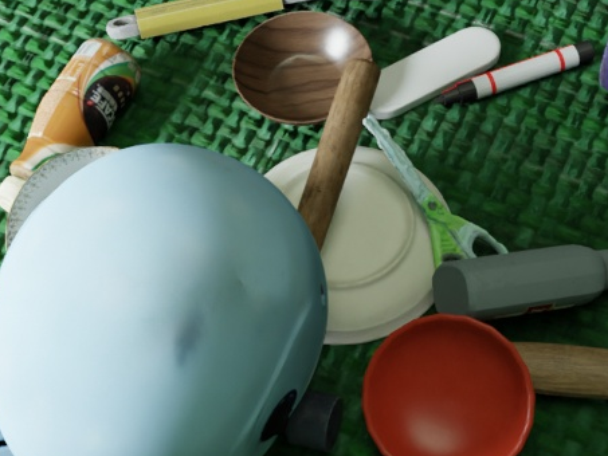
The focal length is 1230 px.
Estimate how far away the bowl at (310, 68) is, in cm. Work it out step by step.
Edge pixels: (337, 15), (262, 116)
Physical size across the line of sight ~ 10.8 cm
Apparent size = sqrt((337 - 262)**2 + (116 - 15)**2) = 126 px
Distance from the camera = focal length * physical size / apparent size = 1230 * 10.8 / 126 = 105.4 cm
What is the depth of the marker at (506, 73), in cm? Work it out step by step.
Edge pixels: (437, 100), (596, 49)
Physical size across the line of sight ~ 14.3 cm
Apparent size = sqrt((596 - 437)**2 + (100 - 49)**2) = 167 px
Distance from the camera = focal length * physical size / apparent size = 1230 * 14.3 / 167 = 105.3 cm
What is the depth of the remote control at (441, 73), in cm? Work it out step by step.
Edge pixels: (370, 111), (500, 42)
Physical size across the line of sight ~ 12.7 cm
Apparent size = sqrt((500 - 370)**2 + (111 - 42)**2) = 147 px
Distance from the camera = focal length * physical size / apparent size = 1230 * 12.7 / 147 = 106.3 cm
